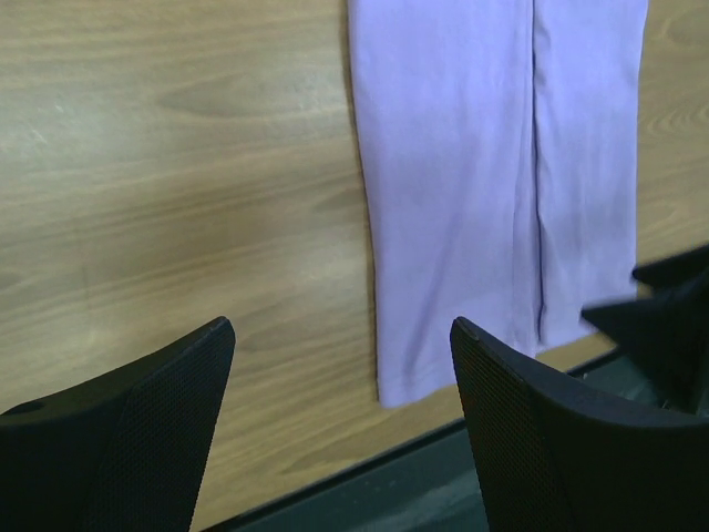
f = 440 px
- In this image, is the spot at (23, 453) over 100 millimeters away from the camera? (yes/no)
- no
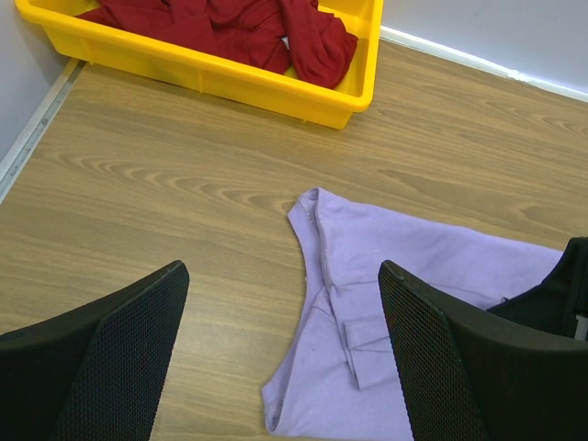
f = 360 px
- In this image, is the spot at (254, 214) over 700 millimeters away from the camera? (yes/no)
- no
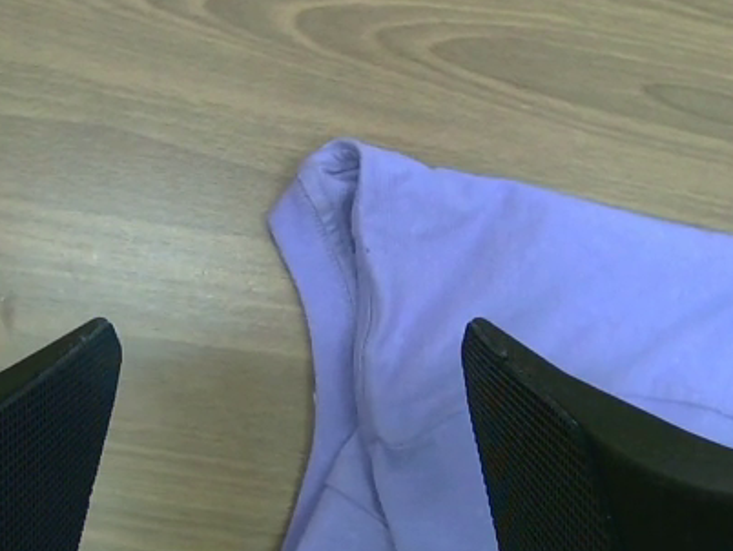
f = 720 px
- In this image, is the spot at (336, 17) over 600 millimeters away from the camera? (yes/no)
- no
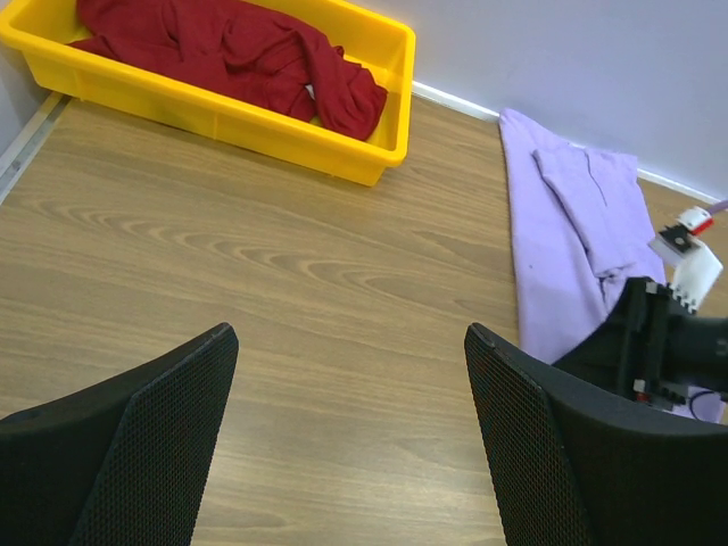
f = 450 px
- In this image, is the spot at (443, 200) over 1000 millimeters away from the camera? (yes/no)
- no
